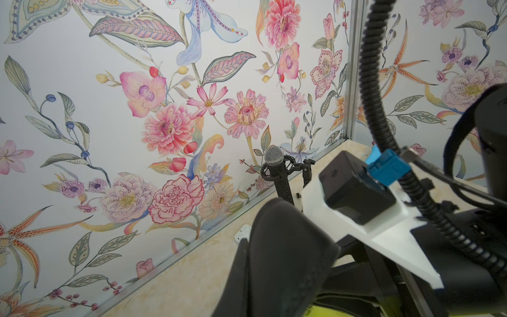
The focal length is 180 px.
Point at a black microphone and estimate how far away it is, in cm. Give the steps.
Pixel: (273, 155)
Opposite edges: (265, 179), (288, 173)
Apparent span = √((288 - 265)² + (179 - 173)²) = 24 px
Actual span ≈ 6.0 cm
Distance from the camera = focal length · actual span / apparent span = 180 · 6.0 / 24 = 45.0 cm
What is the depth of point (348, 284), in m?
0.14
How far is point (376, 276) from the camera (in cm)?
12.9
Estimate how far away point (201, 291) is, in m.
0.44
